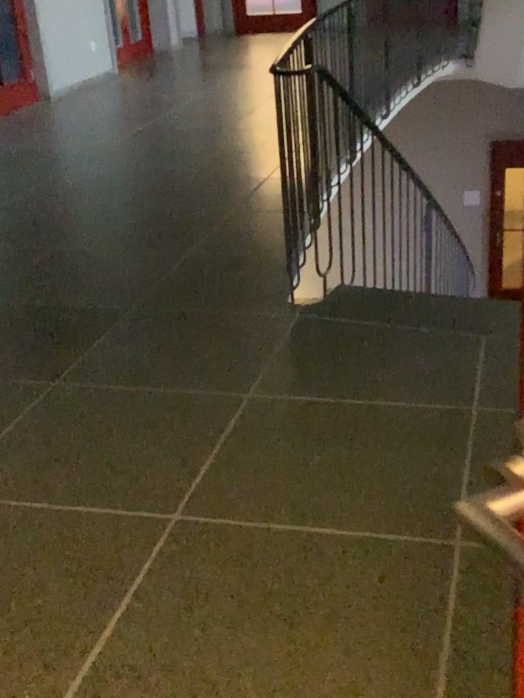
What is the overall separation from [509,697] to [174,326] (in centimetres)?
236

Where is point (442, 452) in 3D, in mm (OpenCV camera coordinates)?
(508, 289, 2653)

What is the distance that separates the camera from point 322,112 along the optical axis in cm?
365

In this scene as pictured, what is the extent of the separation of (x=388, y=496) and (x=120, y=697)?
88cm

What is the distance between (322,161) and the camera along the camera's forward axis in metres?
3.57

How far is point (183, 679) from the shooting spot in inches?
76.0

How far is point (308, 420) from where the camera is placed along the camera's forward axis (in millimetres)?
2875

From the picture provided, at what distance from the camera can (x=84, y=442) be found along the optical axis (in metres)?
2.85

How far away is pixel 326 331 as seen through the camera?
11.4ft

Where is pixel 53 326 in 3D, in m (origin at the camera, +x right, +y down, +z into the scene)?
(-0.81, -0.09, 3.69)

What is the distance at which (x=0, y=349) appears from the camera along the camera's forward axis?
11.6ft

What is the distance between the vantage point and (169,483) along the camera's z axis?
8.57 ft

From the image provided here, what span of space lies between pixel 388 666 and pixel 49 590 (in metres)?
0.81

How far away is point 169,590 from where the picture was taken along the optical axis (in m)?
2.19

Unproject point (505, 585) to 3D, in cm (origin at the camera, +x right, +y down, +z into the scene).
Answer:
(52, 51, 204)
